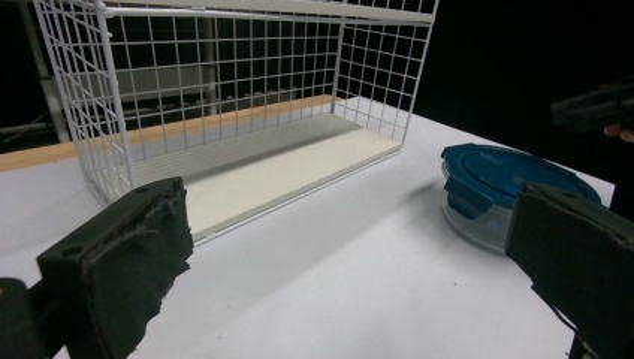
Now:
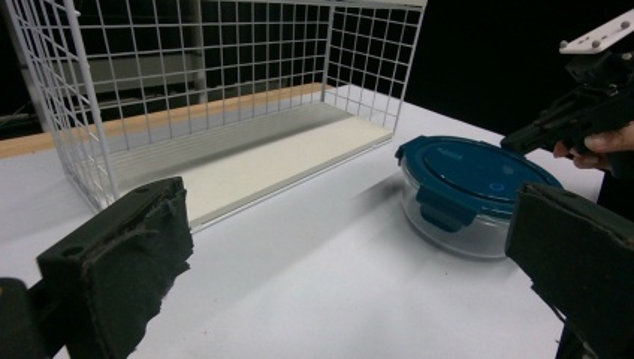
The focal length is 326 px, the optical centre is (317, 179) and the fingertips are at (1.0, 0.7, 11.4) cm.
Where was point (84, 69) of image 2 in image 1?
[112, 83]
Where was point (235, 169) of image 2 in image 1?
[247, 179]
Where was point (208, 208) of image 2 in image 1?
[222, 217]
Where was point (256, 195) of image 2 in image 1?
[269, 204]
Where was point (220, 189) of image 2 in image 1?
[233, 198]
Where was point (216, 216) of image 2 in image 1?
[228, 225]
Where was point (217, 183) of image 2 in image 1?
[230, 192]
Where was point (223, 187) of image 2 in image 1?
[236, 197]
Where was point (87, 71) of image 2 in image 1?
[115, 85]
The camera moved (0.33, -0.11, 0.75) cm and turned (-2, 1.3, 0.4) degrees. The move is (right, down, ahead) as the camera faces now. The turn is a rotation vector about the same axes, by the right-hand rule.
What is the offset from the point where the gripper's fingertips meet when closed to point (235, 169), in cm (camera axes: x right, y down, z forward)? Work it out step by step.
Same point in image 1: (247, 179)
Lens distortion: small
With the camera's turn undone = (247, 179) rotated by (2, -1.3, -0.4) degrees = (239, 168)
Parallax in x = 239 − 235 = 4 px, too small to triangulate
Depth ≈ 36.2 cm
Right of the camera = (x − centre x) × depth ÷ focal length = (235 − 317) × 36.2 ÷ 326 = -9.1 cm
Down from the camera = (y − centre y) × depth ÷ focal length = (169 − 179) × 36.2 ÷ 326 = -1.1 cm
From the fingertips = (right, down, depth) − fingertips = (-9.1, -1.1, 36.2) − (1.0, 0.7, 11.4) = (-10.1, -1.8, 24.8) cm
Between the fingers? no
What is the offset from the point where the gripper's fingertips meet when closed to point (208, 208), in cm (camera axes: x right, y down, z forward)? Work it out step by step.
Same point in image 1: (222, 217)
Lens distortion: small
With the camera's turn undone = (222, 217) rotated by (2, -1.3, -0.4) degrees = (214, 206)
Parallax in x = 214 − 208 = 6 px, too small to triangulate
Depth ≈ 30.0 cm
Right of the camera = (x − centre x) × depth ÷ focal length = (208 − 317) × 30.0 ÷ 326 = -10.0 cm
Down from the camera = (y − centre y) × depth ÷ focal length = (208 − 179) × 30.0 ÷ 326 = 2.7 cm
From the fingertips = (right, down, depth) − fingertips = (-10.0, 2.7, 30.0) − (1.0, 0.7, 11.4) = (-11.0, 2.0, 18.6) cm
Between the fingers? no
